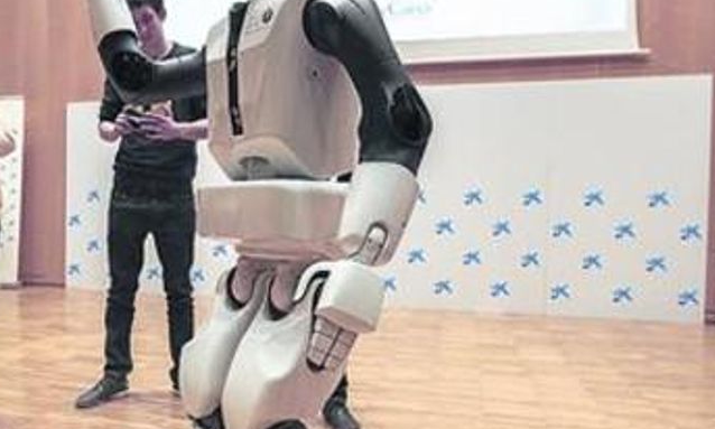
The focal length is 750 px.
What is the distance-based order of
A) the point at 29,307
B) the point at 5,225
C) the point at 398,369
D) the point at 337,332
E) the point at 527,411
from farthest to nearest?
the point at 5,225
the point at 29,307
the point at 398,369
the point at 527,411
the point at 337,332

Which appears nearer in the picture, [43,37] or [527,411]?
[527,411]

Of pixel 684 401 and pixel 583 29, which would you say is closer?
pixel 684 401

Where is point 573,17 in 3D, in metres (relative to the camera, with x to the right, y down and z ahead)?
(1.34, -1.24, 4.94)

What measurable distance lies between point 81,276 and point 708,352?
14.3ft

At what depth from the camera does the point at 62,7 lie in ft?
19.7

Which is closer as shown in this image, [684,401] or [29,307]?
[684,401]

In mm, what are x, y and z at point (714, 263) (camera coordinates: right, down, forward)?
(2220, 316, 4995)

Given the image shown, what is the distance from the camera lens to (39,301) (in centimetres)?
505

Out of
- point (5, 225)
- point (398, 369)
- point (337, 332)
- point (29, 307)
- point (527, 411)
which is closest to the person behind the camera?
point (337, 332)

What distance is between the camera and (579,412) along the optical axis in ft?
9.14

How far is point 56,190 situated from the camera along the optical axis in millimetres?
5966

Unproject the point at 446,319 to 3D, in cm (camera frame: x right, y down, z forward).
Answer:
(54, 66, 474)

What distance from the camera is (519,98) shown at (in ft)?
16.5

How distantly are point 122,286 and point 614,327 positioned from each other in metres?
3.09

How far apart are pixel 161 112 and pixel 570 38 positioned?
3.34 metres

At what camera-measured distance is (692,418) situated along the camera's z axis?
2740 mm

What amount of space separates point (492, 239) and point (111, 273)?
3.00 metres

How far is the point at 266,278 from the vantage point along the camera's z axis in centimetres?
138

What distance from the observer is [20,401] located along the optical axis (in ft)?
8.63

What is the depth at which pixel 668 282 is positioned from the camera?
485 cm

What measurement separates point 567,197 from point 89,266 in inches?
141

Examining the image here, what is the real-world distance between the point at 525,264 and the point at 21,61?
4.36 m
